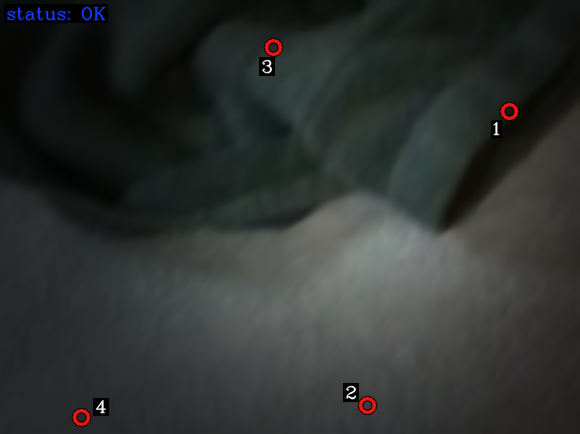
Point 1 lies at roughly 0.332 meters from the camera.
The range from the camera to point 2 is 0.315 meters.
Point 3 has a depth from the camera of 0.368 meters.
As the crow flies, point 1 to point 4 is 0.146 meters.
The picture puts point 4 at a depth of 0.345 meters.
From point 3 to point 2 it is 0.115 meters.
